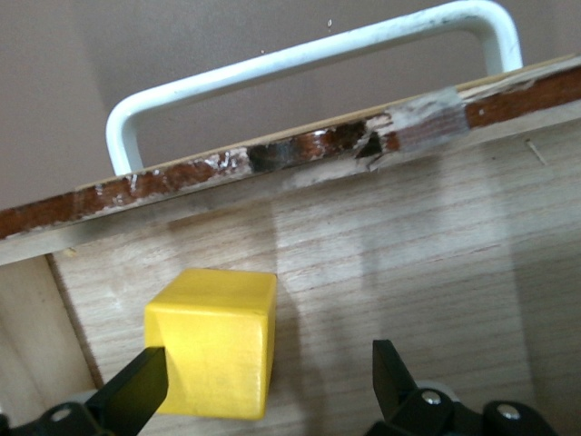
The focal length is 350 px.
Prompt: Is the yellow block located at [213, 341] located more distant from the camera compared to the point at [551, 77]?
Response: yes

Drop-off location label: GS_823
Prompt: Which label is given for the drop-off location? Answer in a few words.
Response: GS_823

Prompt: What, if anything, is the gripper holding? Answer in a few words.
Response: Nothing; its fingers are open

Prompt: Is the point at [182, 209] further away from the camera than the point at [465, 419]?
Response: yes

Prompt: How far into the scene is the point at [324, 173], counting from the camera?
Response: The depth at the point at [324, 173] is 13.2 cm.

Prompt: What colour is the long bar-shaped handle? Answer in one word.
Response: White

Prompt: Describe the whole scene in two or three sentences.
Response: The view looks down into an open wooden drawer with a yellow block resting inside. The drawer's front edge is worn, with chipped reddish-brown patches, and a white handle is attached to its front. Two black gripper fingers reach in from the bottom of the picture.

